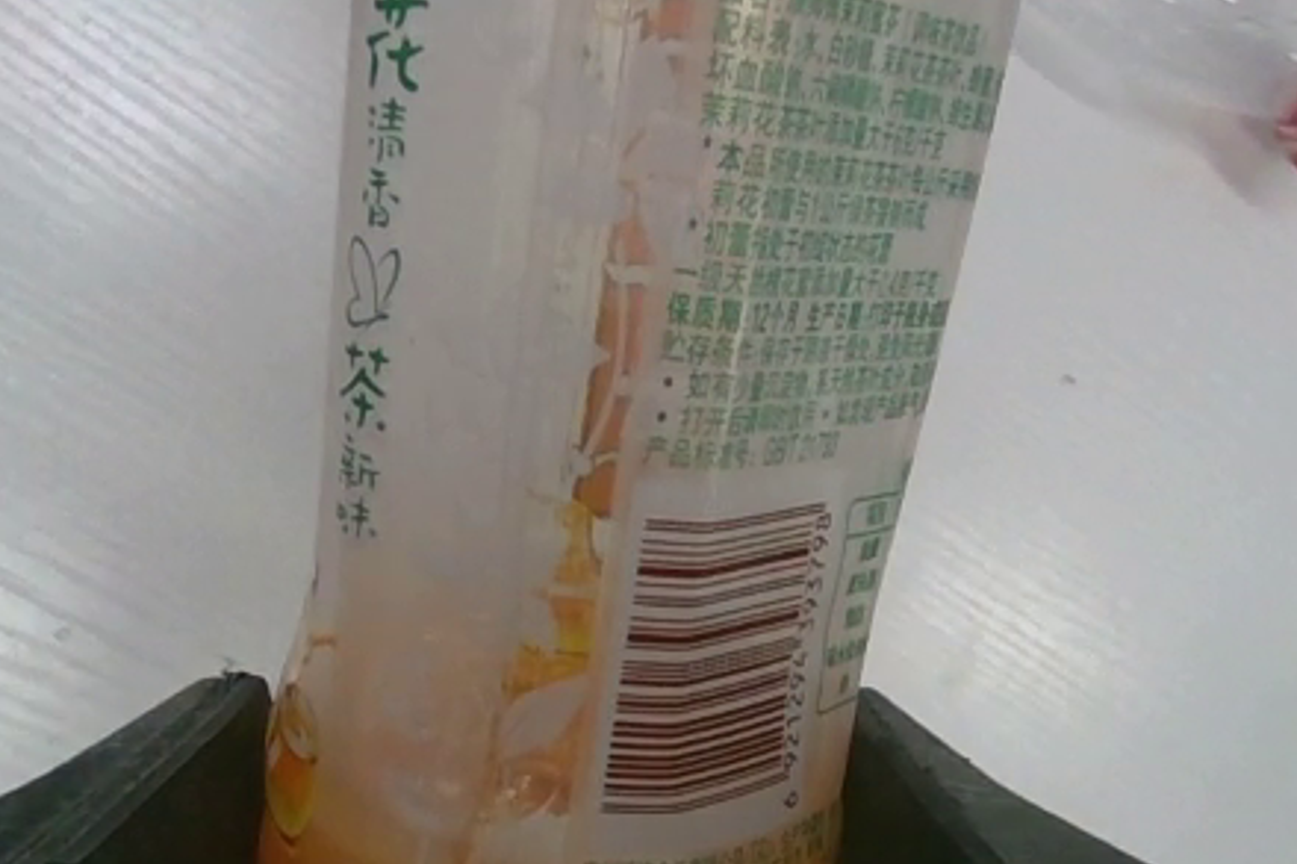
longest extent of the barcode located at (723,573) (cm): 2.6
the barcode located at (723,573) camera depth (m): 0.105
